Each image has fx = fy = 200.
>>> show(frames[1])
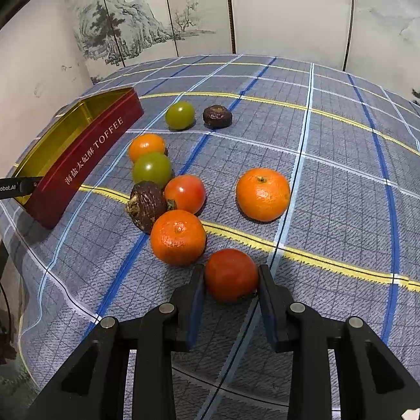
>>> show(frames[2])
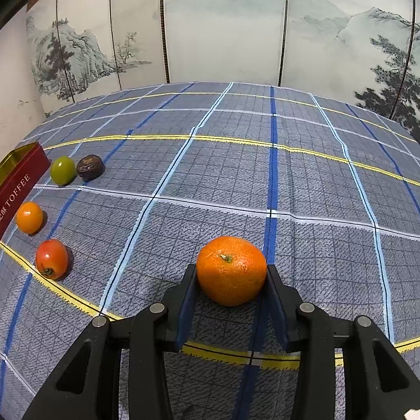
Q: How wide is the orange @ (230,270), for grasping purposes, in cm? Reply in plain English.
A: Edge to edge, the orange @ (230,270) spans 3.7 centimetres.
